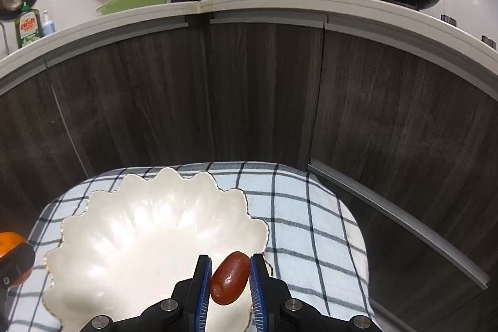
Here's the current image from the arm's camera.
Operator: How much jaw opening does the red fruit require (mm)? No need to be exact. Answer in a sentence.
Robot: I'd estimate 17 millimeters.
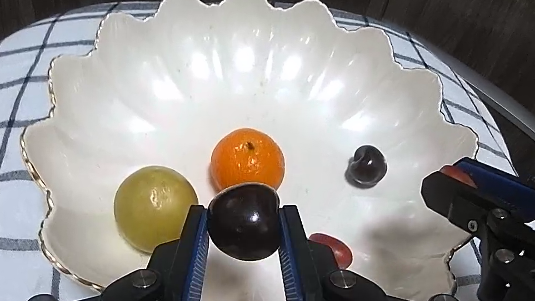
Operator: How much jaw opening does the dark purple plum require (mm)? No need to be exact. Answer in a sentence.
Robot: I'd estimate 25 millimeters.
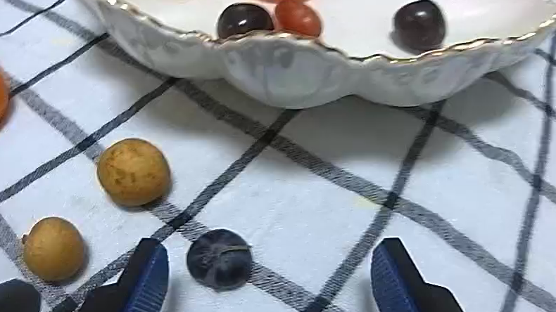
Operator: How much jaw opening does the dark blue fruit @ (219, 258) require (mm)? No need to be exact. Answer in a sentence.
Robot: I'd estimate 22 millimeters.
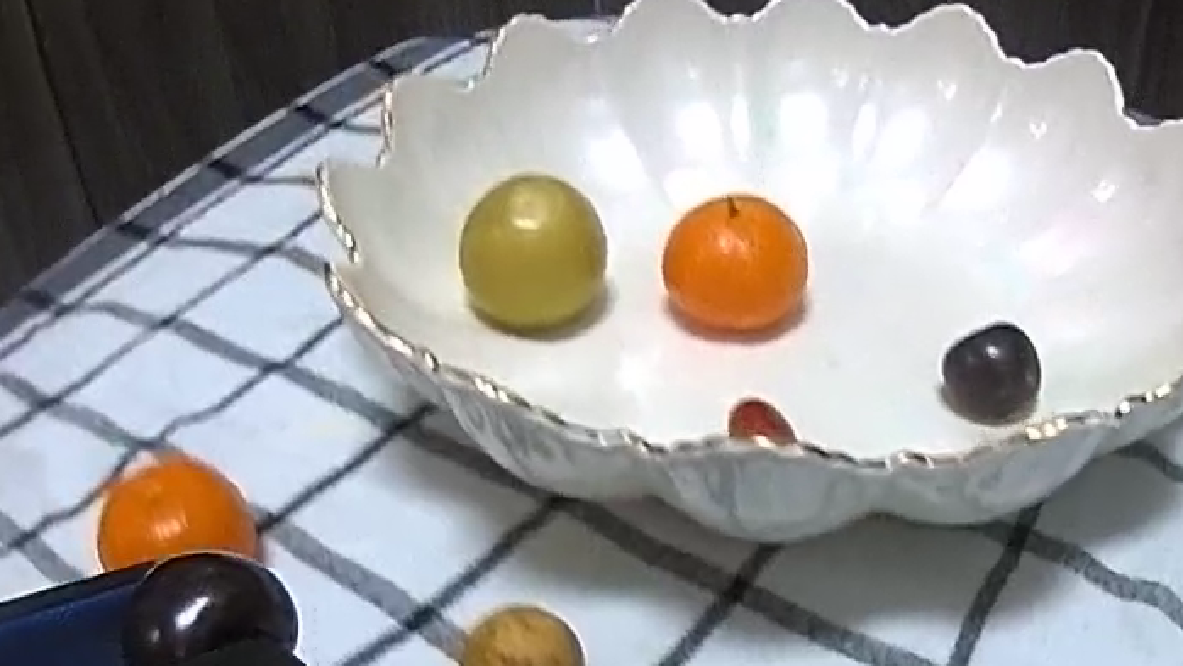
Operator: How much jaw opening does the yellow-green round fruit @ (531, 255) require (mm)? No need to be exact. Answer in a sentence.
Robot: I'd estimate 46 millimeters.
